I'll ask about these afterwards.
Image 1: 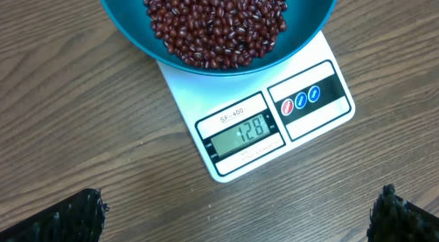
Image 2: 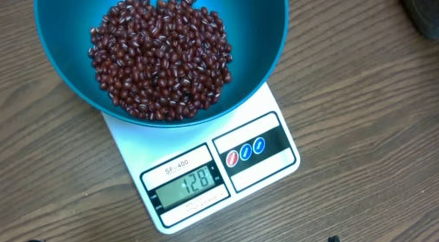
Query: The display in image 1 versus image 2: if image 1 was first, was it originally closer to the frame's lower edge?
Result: no
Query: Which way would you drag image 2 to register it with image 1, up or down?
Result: up
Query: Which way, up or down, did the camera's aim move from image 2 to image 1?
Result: down
